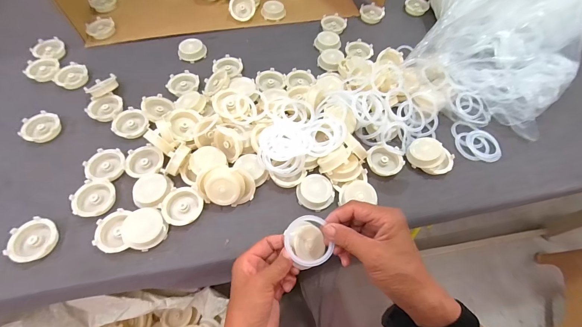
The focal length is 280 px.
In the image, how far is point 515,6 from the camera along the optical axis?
1.967 feet

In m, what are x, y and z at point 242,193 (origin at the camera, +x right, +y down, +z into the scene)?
(-0.071, 0.044, 0.418)

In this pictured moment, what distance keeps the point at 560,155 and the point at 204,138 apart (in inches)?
23.90

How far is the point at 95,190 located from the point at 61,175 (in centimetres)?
6.3

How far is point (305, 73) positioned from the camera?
0.561 m

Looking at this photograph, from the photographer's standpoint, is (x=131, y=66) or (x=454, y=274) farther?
(x=454, y=274)

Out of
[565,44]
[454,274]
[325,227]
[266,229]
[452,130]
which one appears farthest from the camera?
[454,274]

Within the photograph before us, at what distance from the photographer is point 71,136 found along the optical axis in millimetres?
495

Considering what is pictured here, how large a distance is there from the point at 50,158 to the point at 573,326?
148.0 cm

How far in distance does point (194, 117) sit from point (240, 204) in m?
0.170

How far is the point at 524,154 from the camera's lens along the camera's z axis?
491 millimetres

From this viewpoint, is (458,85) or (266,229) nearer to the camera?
(266,229)

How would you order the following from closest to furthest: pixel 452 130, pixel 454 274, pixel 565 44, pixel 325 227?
pixel 325 227 → pixel 452 130 → pixel 565 44 → pixel 454 274

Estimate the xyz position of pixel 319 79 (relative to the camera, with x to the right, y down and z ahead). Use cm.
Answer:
(5.5, -16.1, 54.6)

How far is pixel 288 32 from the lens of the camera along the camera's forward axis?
2.170ft

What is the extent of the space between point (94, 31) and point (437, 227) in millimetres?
1193

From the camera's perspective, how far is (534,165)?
0.483 metres

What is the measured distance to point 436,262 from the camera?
101.3 centimetres

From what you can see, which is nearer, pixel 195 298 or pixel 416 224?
pixel 416 224

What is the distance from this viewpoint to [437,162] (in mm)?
467

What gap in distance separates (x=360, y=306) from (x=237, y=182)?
280mm

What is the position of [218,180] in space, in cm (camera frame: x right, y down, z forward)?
(-10.2, 2.3, 40.2)

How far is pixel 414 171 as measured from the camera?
47.2 centimetres
